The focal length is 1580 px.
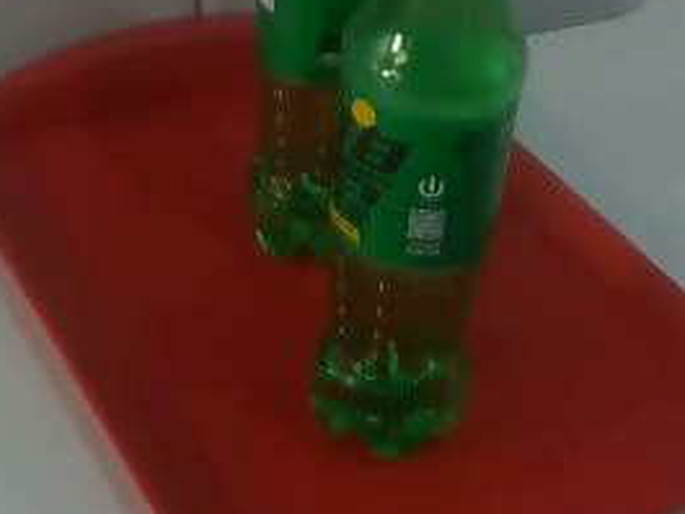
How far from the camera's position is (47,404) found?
61.2 centimetres

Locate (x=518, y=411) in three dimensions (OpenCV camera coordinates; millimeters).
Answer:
(69, 61, 627)

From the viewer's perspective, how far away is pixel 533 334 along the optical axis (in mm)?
666

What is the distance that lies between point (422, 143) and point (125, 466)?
6.35 inches

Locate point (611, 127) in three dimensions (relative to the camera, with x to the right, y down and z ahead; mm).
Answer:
(134, -64, 810)

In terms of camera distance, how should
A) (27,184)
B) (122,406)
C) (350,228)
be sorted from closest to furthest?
(350,228)
(122,406)
(27,184)

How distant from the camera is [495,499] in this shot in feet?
1.924

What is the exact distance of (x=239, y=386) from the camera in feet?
2.054

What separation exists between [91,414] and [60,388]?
0.067 feet

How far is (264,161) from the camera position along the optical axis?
678 mm

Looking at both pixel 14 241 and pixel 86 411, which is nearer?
pixel 86 411

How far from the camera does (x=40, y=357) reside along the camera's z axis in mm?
634

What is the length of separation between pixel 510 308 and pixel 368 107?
19.0 cm

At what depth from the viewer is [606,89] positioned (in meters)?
0.841

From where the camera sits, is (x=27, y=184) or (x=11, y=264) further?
(x=27, y=184)

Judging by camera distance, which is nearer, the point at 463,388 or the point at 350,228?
the point at 350,228

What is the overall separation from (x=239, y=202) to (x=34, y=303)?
12.6 centimetres

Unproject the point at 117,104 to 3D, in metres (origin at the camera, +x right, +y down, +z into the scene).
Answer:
(-0.111, -0.075, 0.779)

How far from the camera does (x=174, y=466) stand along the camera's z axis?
1.924ft

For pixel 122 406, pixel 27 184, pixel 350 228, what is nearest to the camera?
pixel 350 228

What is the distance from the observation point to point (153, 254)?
692 millimetres

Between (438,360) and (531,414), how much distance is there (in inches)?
2.36

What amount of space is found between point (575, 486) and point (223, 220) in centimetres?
21.1
